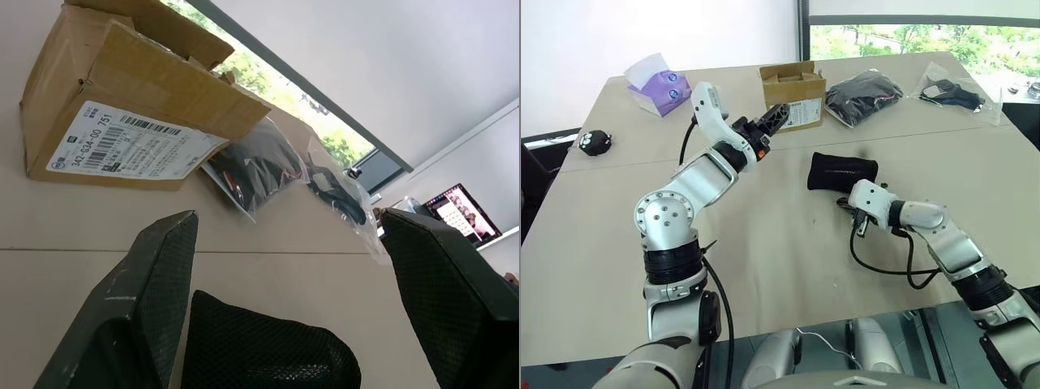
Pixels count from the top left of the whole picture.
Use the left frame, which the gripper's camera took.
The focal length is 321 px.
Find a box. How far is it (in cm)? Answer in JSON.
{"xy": [123, 122], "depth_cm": 21.3}
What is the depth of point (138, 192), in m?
0.290
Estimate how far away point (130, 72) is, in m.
0.182
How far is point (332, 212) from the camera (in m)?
0.610
